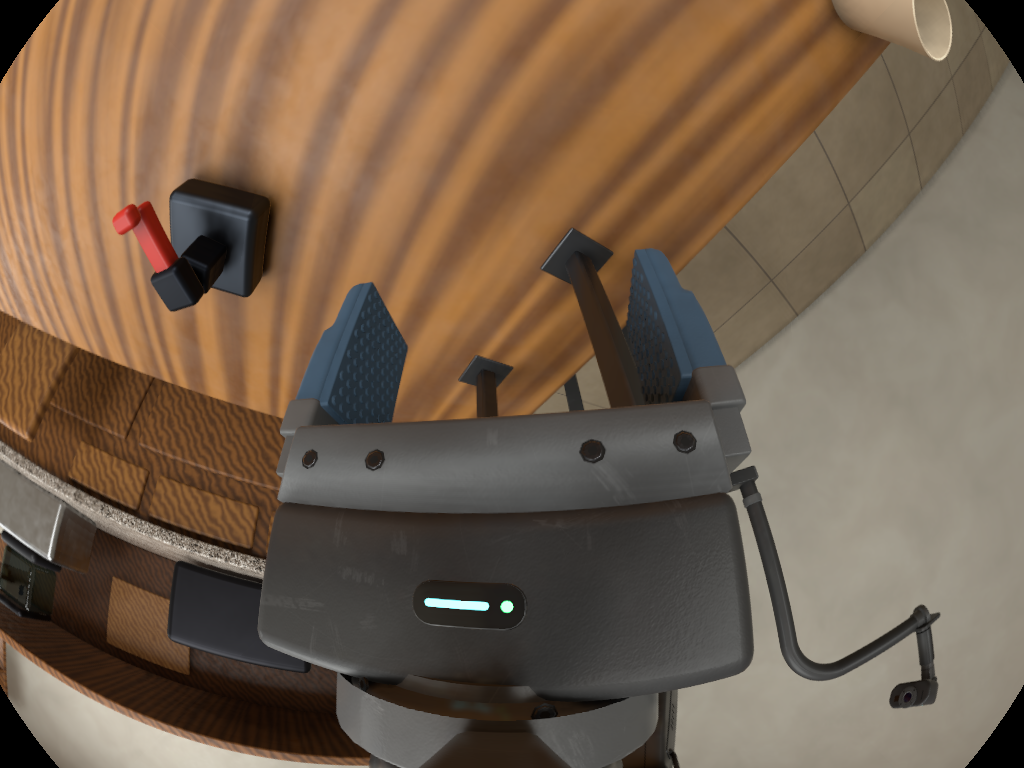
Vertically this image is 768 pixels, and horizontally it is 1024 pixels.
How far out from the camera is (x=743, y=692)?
102.5 cm

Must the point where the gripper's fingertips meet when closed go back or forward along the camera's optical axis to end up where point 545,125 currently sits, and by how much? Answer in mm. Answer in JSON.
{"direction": "forward", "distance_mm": 72}

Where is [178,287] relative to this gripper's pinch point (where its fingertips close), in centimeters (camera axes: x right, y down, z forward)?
(-22.6, -3.6, 3.5)

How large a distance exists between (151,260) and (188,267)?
1.24 inches

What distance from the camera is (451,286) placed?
0.306 m

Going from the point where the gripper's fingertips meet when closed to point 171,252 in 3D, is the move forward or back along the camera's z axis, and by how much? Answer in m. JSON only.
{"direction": "forward", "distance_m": 0.024}

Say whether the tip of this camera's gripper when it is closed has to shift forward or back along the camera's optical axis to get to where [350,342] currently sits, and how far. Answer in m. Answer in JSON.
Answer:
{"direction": "back", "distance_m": 0.025}

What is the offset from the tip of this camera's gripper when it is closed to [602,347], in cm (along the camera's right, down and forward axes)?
(6.0, 0.7, 9.5)

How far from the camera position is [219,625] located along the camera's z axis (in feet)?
2.761

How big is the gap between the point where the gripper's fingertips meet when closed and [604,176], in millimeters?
179

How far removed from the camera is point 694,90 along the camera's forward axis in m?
0.172

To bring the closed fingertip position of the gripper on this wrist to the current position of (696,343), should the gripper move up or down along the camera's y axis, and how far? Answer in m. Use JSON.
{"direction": "down", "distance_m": 0.020}

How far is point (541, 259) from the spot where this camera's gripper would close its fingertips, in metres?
0.182

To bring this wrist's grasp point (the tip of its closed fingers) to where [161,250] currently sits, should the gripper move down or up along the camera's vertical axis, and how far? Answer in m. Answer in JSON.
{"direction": "up", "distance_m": 0.058}

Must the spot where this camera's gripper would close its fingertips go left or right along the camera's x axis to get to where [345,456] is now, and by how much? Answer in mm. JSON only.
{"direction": "left", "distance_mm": 34}

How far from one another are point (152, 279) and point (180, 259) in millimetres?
30

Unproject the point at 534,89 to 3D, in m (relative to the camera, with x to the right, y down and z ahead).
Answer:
(0.015, -0.193, 0.179)

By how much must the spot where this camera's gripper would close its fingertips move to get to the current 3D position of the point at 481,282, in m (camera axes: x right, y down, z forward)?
(-0.025, -0.059, 0.178)

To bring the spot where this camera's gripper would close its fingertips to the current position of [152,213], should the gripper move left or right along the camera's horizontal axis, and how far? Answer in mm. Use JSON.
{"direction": "left", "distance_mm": 229}

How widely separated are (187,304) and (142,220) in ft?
0.236
